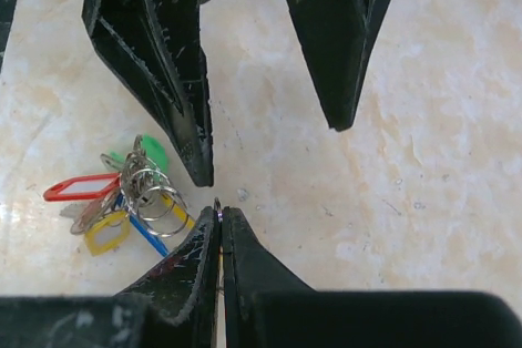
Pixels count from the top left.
To slide the red-capped key at 89,187 toward the centre of the photo, which side of it should you push on, left or right?
Answer:
Left
Of the two upright gridlines in a rule-of-thirds overlay, which one, left or right, is more distant from the red-capped key at 89,187?
Answer:
Right
Which vertical line of a 3x3 composition grid lies farther from the yellow tag at 106,235: left or right?
Answer:
Right
